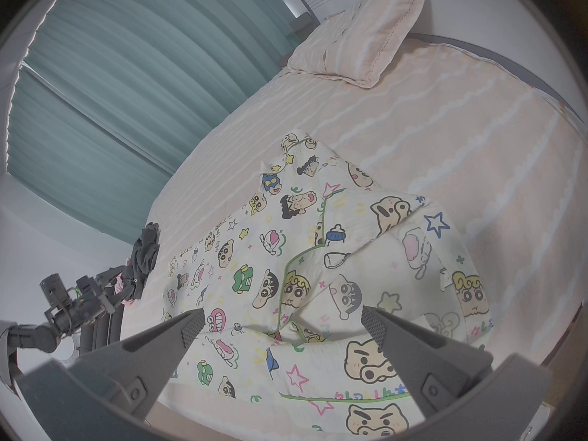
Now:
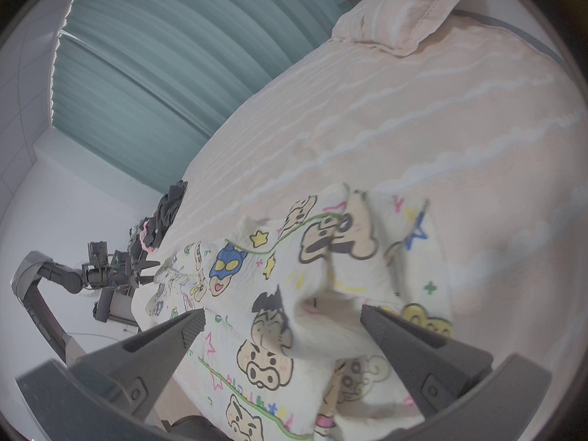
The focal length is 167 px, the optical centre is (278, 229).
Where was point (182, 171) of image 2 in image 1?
[146, 214]
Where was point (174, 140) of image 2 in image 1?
[134, 181]
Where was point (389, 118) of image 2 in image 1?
[382, 145]
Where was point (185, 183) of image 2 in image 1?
[156, 225]
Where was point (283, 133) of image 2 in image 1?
[280, 163]
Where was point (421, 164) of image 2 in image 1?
[419, 178]
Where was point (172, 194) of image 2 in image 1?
[146, 238]
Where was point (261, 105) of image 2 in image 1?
[233, 139]
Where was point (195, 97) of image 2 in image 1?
[154, 135]
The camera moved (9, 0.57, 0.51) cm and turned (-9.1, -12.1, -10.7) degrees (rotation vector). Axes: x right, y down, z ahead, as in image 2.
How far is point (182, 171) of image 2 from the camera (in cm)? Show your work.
In image 1: (146, 214)
Lens distortion: too large to triangulate
Depth by eye ~ 197.9 cm
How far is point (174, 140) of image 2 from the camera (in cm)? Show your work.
In image 1: (134, 181)
Lens distortion: too large to triangulate
Depth by eye ~ 156.7 cm
